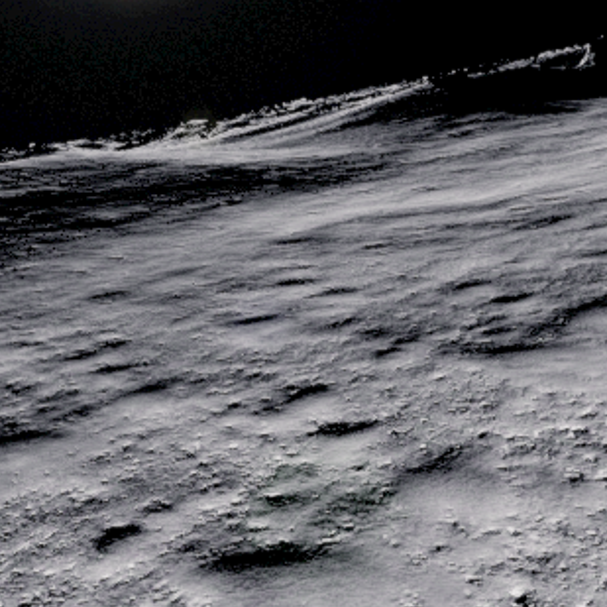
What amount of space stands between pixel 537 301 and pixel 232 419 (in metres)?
4.65

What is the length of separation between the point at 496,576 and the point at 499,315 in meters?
5.03

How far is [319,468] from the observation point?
19.4 ft

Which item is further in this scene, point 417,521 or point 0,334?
point 0,334

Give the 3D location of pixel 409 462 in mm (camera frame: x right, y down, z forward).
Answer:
(857, 1307, 5784)

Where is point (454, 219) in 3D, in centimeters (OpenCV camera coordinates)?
(344, -206, 1509)

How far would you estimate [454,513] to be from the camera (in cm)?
504

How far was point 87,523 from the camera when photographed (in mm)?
5597

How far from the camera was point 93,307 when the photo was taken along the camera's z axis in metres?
12.3

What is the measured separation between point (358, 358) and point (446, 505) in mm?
3268

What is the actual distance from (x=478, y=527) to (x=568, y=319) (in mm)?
4287

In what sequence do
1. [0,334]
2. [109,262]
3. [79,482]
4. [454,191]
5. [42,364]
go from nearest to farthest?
[79,482] → [42,364] → [0,334] → [109,262] → [454,191]

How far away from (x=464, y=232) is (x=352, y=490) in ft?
30.1

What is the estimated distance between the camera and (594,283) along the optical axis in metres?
9.37

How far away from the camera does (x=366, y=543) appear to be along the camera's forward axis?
485 cm

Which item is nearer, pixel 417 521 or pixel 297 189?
pixel 417 521

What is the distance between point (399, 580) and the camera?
14.6 feet

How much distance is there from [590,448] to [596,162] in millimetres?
15173

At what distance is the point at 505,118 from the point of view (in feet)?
107

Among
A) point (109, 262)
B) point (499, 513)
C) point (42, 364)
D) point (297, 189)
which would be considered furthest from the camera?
point (297, 189)

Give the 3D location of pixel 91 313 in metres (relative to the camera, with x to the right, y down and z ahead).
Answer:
(-4.17, 0.16, 11.98)

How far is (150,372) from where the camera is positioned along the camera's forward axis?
8858 millimetres

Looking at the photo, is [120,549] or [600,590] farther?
[120,549]
